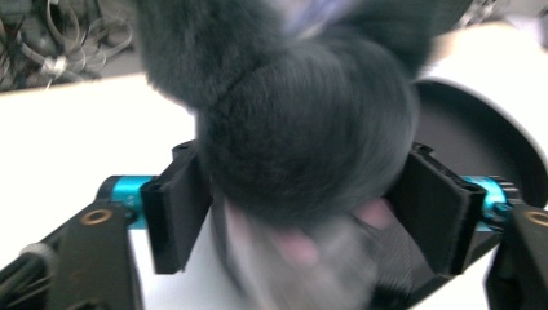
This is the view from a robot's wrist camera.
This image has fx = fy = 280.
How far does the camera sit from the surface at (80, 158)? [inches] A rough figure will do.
~8 in.

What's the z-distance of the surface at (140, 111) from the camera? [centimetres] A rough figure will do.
~23 cm.

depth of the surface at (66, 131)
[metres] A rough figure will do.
~0.21 m.

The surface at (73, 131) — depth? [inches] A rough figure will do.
~8 in.

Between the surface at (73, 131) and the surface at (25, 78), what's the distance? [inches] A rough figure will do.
~45 in.

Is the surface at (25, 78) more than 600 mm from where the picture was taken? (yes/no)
Yes.

